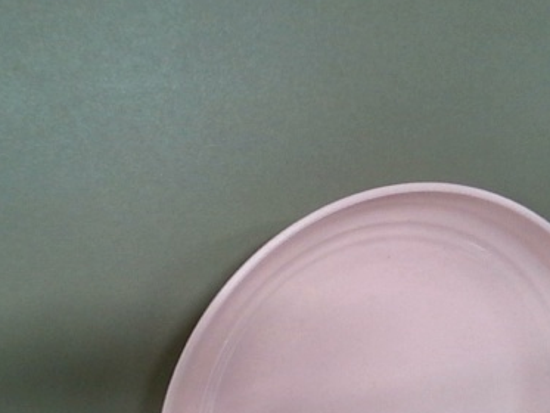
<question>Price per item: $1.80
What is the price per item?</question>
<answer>$1.80</answer>
<question>Quick one: the surface at (518, 248) nearer the lens than the surface at (345, 204)?</question>
<answer>no</answer>
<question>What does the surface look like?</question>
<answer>Plain, smooth grey-green</answer>
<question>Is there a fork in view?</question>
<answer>No, there's no fork.</answer>
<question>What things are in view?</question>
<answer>There is a round pink plate, partly out of frame.</answer>
<question>Estimate how far from the lens the surface at (142, 356) is.</question>
<answer>approximately 8.0 inches</answer>
